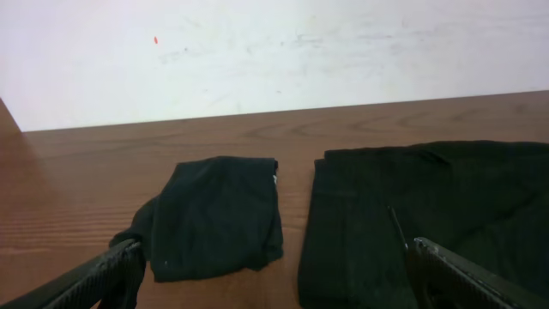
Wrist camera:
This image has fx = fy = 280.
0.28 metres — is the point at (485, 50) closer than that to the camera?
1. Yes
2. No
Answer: 2
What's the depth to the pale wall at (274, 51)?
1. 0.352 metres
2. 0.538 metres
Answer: 2
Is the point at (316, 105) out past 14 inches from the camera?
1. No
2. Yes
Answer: 2
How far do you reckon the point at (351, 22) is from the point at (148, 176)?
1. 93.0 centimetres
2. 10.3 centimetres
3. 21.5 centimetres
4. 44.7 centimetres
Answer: 4
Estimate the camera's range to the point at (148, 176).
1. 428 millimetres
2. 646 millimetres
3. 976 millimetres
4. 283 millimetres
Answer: 1
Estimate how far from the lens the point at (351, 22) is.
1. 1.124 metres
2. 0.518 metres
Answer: 2
